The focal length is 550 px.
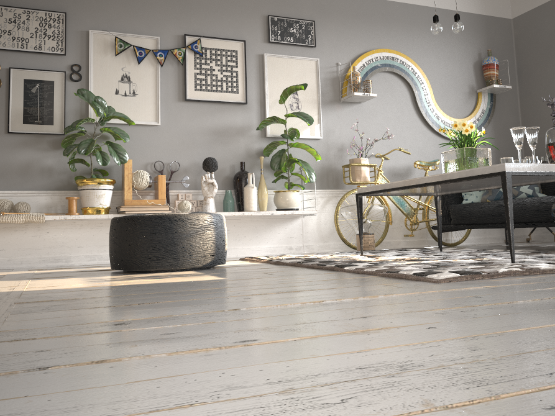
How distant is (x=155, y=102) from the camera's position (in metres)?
4.72

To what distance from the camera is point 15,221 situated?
163 inches

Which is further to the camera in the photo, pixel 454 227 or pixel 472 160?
pixel 454 227

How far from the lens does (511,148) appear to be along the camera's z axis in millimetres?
6210

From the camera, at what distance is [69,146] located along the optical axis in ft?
13.8

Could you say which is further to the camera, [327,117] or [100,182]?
[327,117]

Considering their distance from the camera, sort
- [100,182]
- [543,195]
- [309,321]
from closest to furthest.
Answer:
[309,321] → [100,182] → [543,195]

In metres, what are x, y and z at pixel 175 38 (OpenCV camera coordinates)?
(-0.91, -1.51, 4.84)

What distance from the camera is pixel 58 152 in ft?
14.6

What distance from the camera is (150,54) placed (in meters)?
4.73

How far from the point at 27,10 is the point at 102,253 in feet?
6.77

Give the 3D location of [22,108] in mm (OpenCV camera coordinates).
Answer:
(-2015, -789, 4334)

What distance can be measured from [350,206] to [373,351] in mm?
3911

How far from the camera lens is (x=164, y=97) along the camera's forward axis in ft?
15.7

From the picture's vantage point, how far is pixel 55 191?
439 centimetres

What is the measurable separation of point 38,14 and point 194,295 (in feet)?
11.5

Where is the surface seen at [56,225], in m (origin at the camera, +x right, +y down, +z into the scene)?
(-1.75, 0.13, 4.41)

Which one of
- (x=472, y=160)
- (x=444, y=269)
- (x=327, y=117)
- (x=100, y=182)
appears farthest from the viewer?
(x=327, y=117)

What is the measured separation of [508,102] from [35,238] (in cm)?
514

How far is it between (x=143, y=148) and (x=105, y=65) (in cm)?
76

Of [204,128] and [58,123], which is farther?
[204,128]

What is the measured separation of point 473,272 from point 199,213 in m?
1.69

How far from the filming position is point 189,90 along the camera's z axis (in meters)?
4.84
